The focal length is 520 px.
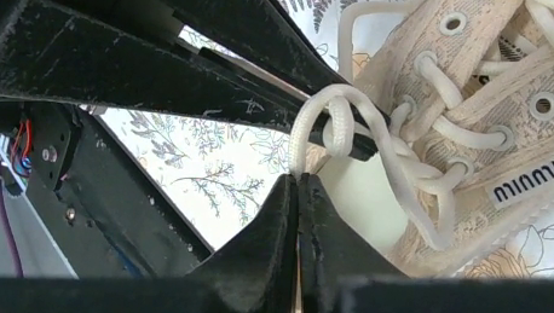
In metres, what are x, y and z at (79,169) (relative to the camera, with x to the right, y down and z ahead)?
(-0.165, 0.010, 0.448)

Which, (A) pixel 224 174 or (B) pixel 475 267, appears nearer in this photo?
(B) pixel 475 267

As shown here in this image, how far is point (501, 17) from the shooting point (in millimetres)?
156

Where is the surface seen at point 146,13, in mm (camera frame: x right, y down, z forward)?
(-30, -33, 119)

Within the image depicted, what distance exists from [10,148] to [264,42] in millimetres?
472

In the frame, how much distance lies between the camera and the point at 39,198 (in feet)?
1.625

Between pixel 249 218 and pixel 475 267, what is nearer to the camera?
pixel 475 267

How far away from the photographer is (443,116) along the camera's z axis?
162 mm

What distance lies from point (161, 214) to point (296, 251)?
0.969ft

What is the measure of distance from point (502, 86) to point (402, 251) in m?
0.069

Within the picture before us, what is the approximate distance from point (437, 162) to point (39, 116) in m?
0.408

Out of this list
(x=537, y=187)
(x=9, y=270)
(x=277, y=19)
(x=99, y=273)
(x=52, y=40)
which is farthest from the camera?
(x=9, y=270)

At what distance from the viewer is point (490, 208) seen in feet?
0.551

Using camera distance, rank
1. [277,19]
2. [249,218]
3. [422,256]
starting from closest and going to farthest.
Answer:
1. [277,19]
2. [422,256]
3. [249,218]

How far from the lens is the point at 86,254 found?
447mm

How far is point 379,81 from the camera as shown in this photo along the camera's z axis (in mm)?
178

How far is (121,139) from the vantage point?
407 millimetres

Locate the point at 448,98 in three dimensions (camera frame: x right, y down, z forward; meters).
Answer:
(0.053, -0.018, 0.158)

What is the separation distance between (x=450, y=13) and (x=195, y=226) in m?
0.241

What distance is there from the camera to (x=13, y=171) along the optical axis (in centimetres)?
52.4

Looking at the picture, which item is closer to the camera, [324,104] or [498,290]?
[498,290]

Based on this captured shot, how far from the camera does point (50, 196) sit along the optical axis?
1.577 ft
